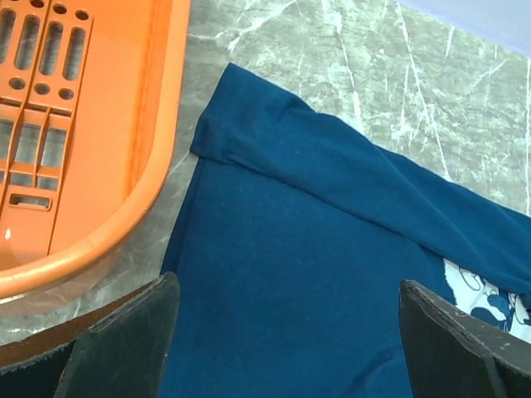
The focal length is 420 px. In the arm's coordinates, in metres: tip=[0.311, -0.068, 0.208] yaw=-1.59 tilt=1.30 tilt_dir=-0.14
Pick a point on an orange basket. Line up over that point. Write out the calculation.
Orange basket: at (73, 60)
Going straight down, the gripper lands at: (191, 349)
Error right in the picture ~ -0.122 m
Error up in the picture ~ 0.213 m
Picture right, in the arm's axes = (cos(yaw), sin(yaw)) = (cos(-1.59), sin(-1.59)) = (-0.019, -1.000)
Picture up, in the arm's axes = (-sin(yaw), cos(yaw)) = (1.000, -0.019)
Move = error right * picture right + error up * picture up = -0.122 * (-0.019, -1.000) + 0.213 * (1.000, -0.019) = (0.215, 0.118) m
Target = tip + move = (0.311, -0.068) + (0.215, 0.118) = (0.526, 0.050) m
Distance to move = sqrt(0.215**2 + 0.118**2) = 0.245 m
Lined up to begin with (within 0.02 m)? 0.245 >= 0.02, so no
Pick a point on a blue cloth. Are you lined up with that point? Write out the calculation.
Blue cloth: at (304, 223)
Going straight down, the gripper lands at: (191, 349)
Error right in the picture ~ 0.087 m
Error up in the picture ~ 0.117 m
Picture right, in the arm's axes = (cos(yaw), sin(yaw)) = (cos(-1.59), sin(-1.59)) = (-0.019, -1.000)
Picture up, in the arm's axes = (-sin(yaw), cos(yaw)) = (1.000, -0.019)
Move = error right * picture right + error up * picture up = 0.087 * (-0.019, -1.000) + 0.117 * (1.000, -0.019) = (0.115, -0.089) m
Target = tip + move = (0.311, -0.068) + (0.115, -0.089) = (0.426, -0.157) m
Distance to move = sqrt(0.115**2 + (-0.089)**2) = 0.145 m
Lined up (within 0.02 m)? 0.145 >= 0.02, so no
